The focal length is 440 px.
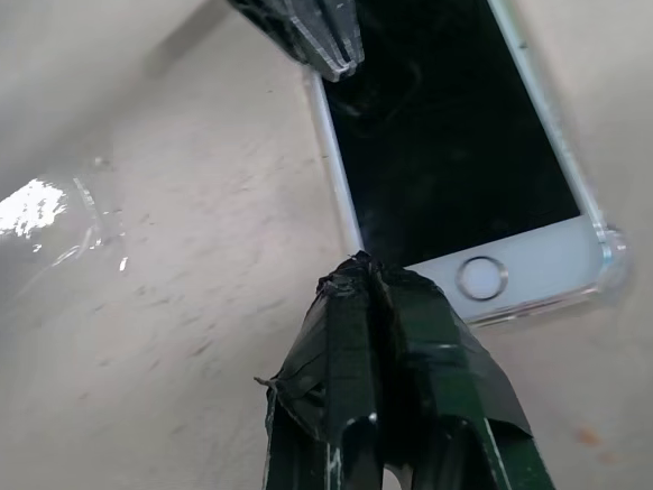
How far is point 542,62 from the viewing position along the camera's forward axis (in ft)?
0.38

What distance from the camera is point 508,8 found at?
0.12 m

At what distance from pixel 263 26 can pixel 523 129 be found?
7.2 cm

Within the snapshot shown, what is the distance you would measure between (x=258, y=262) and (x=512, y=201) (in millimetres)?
70

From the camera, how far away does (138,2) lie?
169mm

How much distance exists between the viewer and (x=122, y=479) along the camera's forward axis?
12.1cm

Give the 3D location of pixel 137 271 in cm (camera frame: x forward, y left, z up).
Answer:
(14.0, 6.0, -0.9)

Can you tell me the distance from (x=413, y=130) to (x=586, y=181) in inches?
1.73

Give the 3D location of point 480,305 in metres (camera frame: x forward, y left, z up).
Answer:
(0.105, -0.037, -0.014)

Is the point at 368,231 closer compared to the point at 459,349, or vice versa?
the point at 459,349

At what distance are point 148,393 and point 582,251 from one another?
0.12m

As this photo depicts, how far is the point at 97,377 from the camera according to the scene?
0.13m

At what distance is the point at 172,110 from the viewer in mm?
154

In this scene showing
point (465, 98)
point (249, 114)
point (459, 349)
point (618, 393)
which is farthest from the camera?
point (249, 114)

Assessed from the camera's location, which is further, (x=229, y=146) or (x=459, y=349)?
(x=229, y=146)

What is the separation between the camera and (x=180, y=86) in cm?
15.5

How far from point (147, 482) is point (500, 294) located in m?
0.11

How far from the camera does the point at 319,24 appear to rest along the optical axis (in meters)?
0.11

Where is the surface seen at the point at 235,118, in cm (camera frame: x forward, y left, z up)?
(14.4, 3.0, 4.2)

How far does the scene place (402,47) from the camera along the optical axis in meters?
0.13

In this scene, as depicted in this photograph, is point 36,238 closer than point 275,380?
No

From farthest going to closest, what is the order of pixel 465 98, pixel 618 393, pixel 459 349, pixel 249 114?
pixel 249 114, pixel 465 98, pixel 618 393, pixel 459 349

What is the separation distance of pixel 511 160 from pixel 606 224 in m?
0.03
